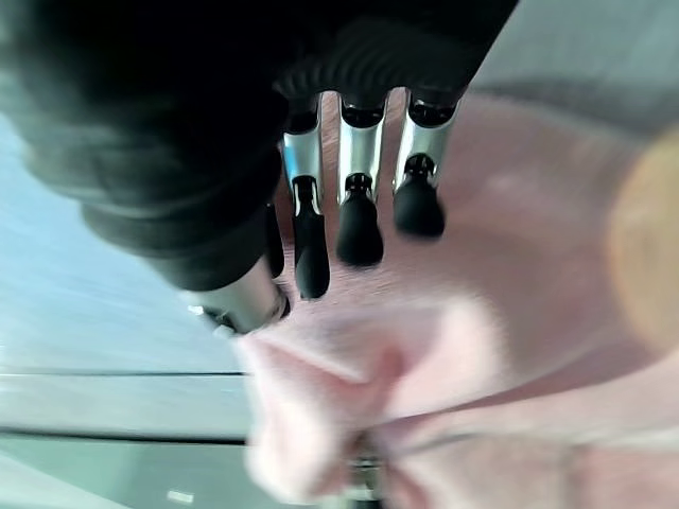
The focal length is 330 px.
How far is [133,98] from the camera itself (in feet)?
0.140

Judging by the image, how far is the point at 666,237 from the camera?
0.183 meters

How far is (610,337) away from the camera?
0.699 feet

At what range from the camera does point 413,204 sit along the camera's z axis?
137 millimetres

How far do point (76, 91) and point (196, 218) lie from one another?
0.085 ft

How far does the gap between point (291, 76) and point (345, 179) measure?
2.87 inches

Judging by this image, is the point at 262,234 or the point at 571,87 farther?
the point at 571,87

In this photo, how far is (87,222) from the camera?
7.0cm

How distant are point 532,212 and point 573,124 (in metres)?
0.049

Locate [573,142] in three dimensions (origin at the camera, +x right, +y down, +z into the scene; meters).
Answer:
(0.134, -0.068, 0.180)

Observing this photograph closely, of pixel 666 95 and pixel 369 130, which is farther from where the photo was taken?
pixel 666 95

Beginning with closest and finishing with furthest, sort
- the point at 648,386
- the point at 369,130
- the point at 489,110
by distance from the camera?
the point at 369,130, the point at 489,110, the point at 648,386

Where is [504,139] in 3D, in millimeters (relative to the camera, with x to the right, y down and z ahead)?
(93, -67, 173)

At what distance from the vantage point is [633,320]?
206 millimetres

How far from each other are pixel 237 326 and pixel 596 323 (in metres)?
0.221

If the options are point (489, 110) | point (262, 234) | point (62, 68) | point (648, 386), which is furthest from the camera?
point (648, 386)

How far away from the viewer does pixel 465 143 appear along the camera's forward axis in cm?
16.9

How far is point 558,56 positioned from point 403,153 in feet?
0.377

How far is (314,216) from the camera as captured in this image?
0.438 feet

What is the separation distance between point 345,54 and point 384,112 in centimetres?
6.6

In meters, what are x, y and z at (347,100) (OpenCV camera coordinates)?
(0.008, -0.056, 0.111)

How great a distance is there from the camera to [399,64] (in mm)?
74

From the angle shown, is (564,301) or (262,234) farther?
(564,301)
